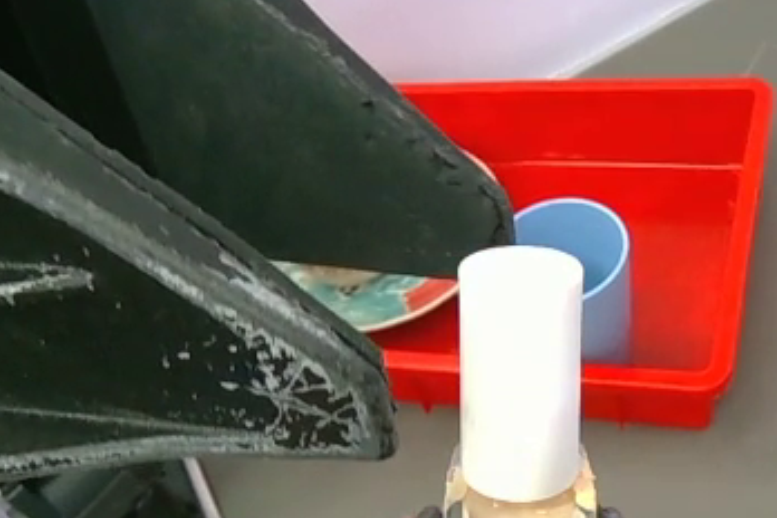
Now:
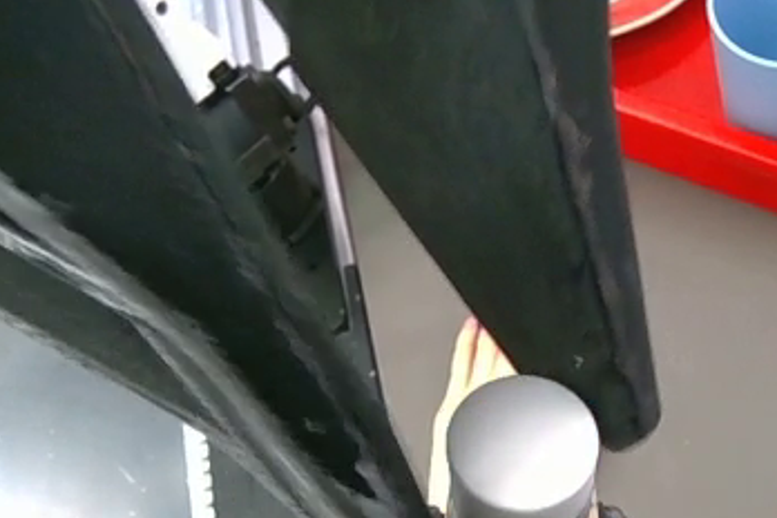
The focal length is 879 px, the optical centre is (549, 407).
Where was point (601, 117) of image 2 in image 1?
moved
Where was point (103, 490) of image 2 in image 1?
out of view
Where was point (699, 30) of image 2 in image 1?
hidden
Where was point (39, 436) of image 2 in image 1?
out of view
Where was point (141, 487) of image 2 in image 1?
out of view
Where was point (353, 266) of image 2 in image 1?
out of view
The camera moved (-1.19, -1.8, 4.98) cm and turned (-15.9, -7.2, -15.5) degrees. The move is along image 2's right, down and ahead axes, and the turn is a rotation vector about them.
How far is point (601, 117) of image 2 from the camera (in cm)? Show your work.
In image 1: it moved, so can't triangulate
Estimated depth: about 7.4 cm
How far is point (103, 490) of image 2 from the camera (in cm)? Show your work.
In image 1: out of view, so can't triangulate
Estimated depth: about 54.8 cm
